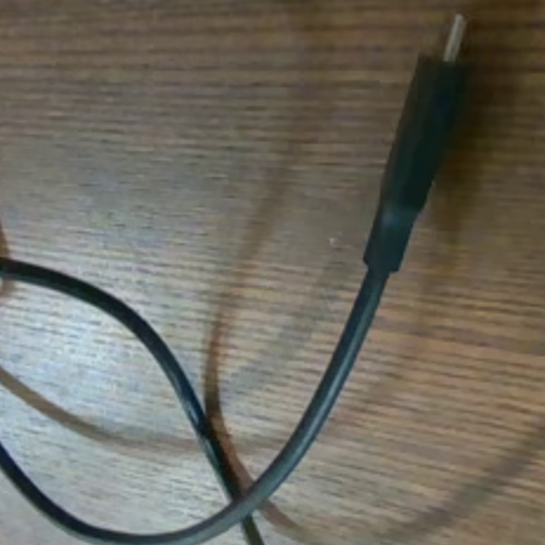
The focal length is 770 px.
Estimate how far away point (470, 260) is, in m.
0.134
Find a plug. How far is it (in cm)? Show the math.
Location: (435, 97)
Edge pixels: (385, 269), (459, 15)
Size in the image = √((459 − 385)² + (269 − 15)²) = 265 px
Real size ≈ 4.1 cm
Distance = focal length × real size / size in the image = 770 × 4.1 / 265 = 11.9 cm
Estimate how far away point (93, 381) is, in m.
0.187
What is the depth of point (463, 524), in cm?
15.5
